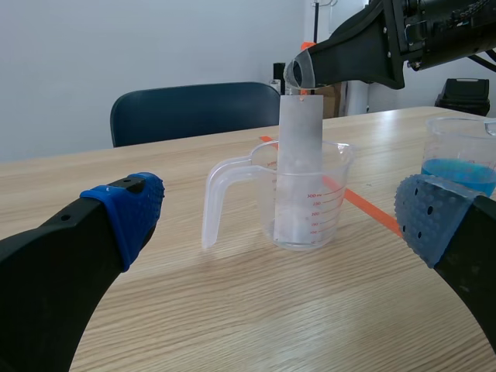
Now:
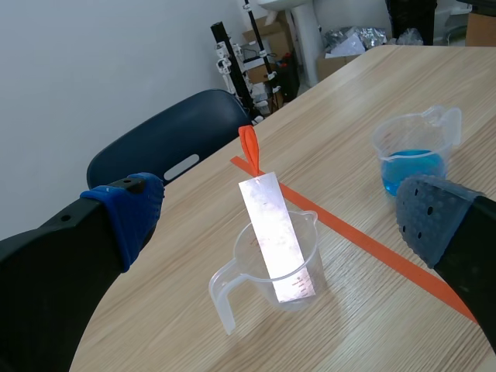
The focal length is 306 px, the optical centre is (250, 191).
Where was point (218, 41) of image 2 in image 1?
[275, 77]
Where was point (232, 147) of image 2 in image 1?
[264, 130]
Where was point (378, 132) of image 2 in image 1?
[433, 123]
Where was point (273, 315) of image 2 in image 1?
[262, 249]
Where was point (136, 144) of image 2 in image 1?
[172, 100]
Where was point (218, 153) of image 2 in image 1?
[248, 130]
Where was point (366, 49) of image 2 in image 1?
hidden
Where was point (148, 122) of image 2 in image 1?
[192, 87]
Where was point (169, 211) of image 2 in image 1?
[181, 153]
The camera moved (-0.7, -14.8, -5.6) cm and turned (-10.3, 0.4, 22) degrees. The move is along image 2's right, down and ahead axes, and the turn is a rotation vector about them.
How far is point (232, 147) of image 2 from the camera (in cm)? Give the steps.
Match in image 1: (264, 130)
Lens distortion: small
With the camera's turn undone = (264, 130) rotated by (10.3, -0.4, -22) degrees = (227, 71)
Disparity in y = 71 - 147 = -76 px
Pixels from centre = 71 - 191 = -120 px
Depth = (focal length · move down - pixels from centre · move ahead) / disparity = (306 · (-14.8) - (-120) · (-5.6)) / (-76) = (-4528.8 - 672) / (-76) = -5200.8 / (-76) = 68.4 cm
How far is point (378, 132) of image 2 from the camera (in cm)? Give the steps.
Match in image 1: (433, 123)
Lens distortion: small
With the camera's turn undone = (433, 123) rotated by (10.3, -0.4, -22) degrees = (392, -6)
Disparity in y = -6 - 132 = -138 px
Pixels from centre = -6 - 191 = -197 px
Depth = (focal length · move down - pixels from centre · move ahead) / disparity = (306 · (-14.8) - (-197) · (-5.6)) / (-138) = (-4528.8 - 1103.2) / (-138) = -5632 / (-138) = 40.8 cm
